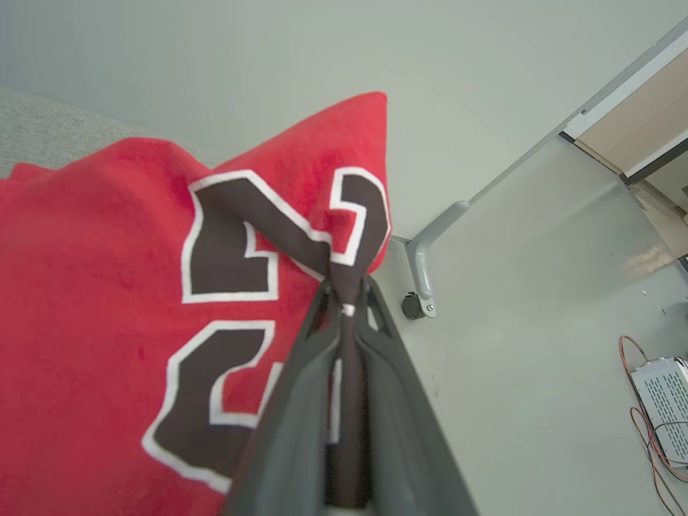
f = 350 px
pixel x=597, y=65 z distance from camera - 54.3 centimetres.
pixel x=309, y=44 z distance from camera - 47.2 centimetres.
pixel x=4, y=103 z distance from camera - 20.6 centimetres.
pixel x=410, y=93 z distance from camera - 56.3 centimetres.
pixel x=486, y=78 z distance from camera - 55.8 centimetres.
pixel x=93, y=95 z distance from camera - 47.5 centimetres.
